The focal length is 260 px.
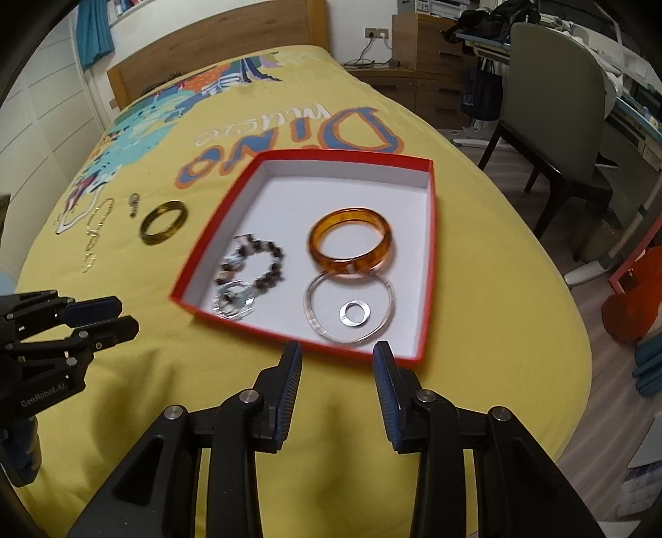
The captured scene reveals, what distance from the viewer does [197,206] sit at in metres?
0.289

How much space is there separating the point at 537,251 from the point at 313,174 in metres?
0.282

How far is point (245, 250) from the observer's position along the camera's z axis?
0.240 metres

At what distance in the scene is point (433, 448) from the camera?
0.183ft

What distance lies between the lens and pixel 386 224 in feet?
0.720

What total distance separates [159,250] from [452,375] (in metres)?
0.331

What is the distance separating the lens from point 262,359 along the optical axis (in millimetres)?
178

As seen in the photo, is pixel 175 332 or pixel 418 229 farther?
pixel 418 229

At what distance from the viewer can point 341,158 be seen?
261mm

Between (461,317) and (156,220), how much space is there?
38.4 cm

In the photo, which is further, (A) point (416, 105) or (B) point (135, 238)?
(A) point (416, 105)

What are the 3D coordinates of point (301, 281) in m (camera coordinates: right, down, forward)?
(-0.031, -0.002, 0.219)

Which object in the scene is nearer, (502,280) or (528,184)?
(502,280)

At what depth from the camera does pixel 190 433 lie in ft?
0.182

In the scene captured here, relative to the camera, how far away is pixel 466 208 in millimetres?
257

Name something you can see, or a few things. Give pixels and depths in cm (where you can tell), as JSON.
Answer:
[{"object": "grey chair", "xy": [555, 123]}, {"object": "small silver charm", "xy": [133, 203], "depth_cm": 32.2}, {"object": "wooden headboard", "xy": [206, 49]}, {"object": "amber bangle", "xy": [350, 247]}, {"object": "gold chain", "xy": [94, 236]}, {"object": "small silver ring", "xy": [354, 314]}]

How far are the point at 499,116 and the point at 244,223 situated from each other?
5.667ft

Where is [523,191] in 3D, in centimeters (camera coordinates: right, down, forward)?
(100.3, -49.2, 104.6)
